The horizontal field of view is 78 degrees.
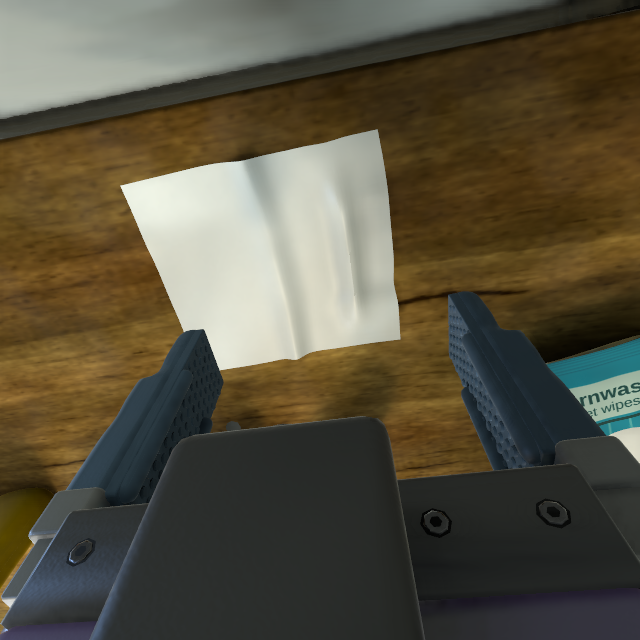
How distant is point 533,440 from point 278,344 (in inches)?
7.61

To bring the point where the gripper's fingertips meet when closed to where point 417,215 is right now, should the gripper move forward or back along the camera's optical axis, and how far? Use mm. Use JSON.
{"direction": "forward", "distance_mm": 61}

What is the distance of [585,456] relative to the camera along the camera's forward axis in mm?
77

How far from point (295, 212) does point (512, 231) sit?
12.3cm

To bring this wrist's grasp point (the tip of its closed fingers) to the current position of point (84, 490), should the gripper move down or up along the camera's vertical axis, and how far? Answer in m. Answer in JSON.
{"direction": "down", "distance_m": 0.031}

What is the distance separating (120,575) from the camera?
0.041m

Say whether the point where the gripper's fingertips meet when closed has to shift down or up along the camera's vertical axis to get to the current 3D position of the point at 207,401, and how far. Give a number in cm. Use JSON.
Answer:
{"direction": "down", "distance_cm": 2.2}

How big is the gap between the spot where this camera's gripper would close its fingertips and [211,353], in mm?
48

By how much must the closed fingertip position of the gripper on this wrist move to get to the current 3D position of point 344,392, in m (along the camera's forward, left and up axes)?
(0.126, -0.015, -0.044)

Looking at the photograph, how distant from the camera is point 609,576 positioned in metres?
0.052

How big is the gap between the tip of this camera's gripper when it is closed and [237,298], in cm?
10.6

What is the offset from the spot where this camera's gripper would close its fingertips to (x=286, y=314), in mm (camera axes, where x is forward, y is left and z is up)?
(89, 24, 12)

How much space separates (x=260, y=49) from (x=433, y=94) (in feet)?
0.301

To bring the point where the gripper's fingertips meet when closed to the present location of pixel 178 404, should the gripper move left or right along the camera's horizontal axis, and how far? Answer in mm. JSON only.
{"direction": "left", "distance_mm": 47}

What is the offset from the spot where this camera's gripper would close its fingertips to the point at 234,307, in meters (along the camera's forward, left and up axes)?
(0.091, 0.058, 0.016)

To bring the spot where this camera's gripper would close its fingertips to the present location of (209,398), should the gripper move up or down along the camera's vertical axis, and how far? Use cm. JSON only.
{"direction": "down", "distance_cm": 2.2}

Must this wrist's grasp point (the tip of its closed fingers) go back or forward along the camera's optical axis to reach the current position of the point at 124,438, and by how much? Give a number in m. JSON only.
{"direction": "back", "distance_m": 0.052}

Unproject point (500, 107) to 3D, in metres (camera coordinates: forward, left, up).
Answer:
(0.192, -0.088, 0.104)

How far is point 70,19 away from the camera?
62mm

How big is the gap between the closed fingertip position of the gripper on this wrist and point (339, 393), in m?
0.135
